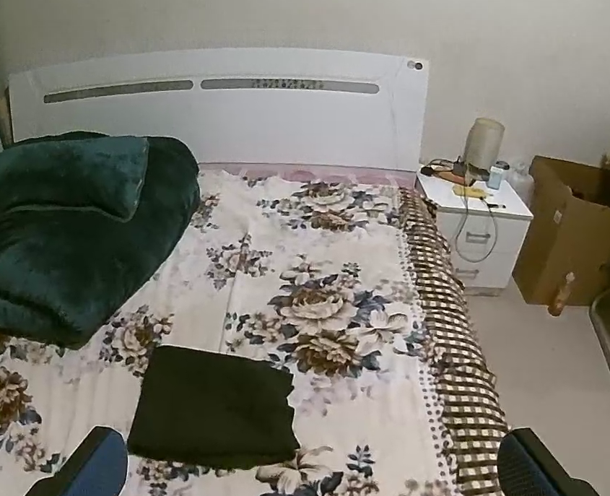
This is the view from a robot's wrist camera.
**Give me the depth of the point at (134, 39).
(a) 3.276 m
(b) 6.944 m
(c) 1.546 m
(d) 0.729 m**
c

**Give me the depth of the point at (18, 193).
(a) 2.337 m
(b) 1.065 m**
b

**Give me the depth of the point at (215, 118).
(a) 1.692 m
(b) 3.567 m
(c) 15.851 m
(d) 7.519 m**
a

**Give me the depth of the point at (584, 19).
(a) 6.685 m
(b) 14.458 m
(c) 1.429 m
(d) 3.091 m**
c

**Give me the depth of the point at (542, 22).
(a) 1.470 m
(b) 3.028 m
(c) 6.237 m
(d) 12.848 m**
a

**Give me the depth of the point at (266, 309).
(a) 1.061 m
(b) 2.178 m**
a

